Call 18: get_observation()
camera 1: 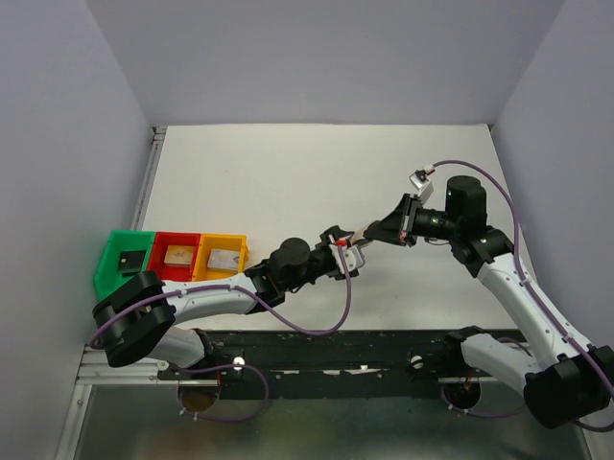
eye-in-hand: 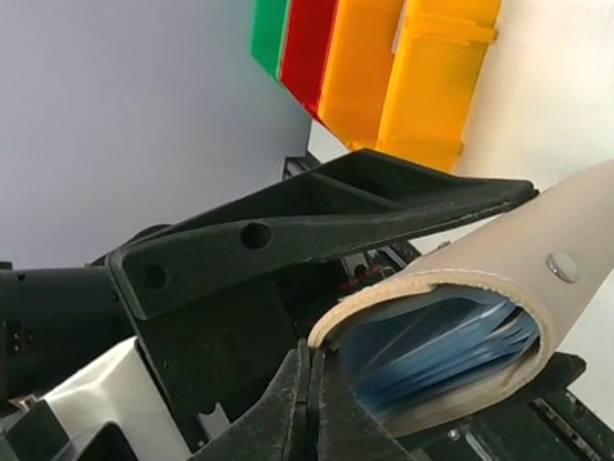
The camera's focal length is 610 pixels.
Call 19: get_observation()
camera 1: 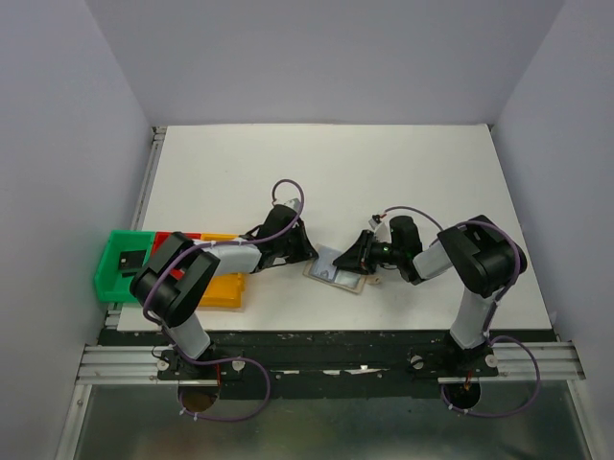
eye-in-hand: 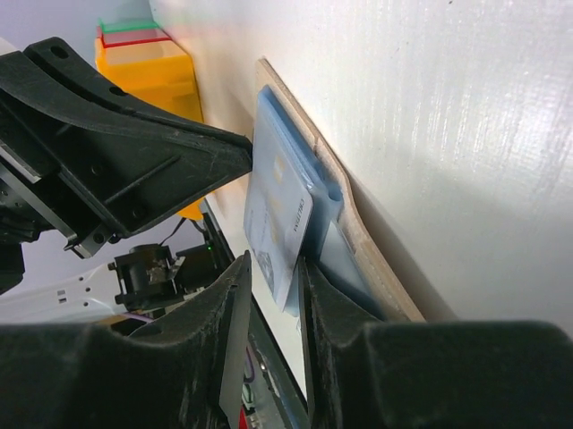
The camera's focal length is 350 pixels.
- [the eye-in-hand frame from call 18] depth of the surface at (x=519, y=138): 43.2 cm
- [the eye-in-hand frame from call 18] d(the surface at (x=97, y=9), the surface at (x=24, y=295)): 53.8 cm
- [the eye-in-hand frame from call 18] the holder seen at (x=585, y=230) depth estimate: 14.9 cm
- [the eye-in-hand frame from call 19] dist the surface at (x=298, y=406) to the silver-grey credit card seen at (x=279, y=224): 22.7 cm
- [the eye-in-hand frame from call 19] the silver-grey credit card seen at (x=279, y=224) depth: 15.2 cm
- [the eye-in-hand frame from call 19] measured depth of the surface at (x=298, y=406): 30.8 cm
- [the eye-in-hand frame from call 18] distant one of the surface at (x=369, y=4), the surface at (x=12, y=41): The surface at (x=12, y=41)
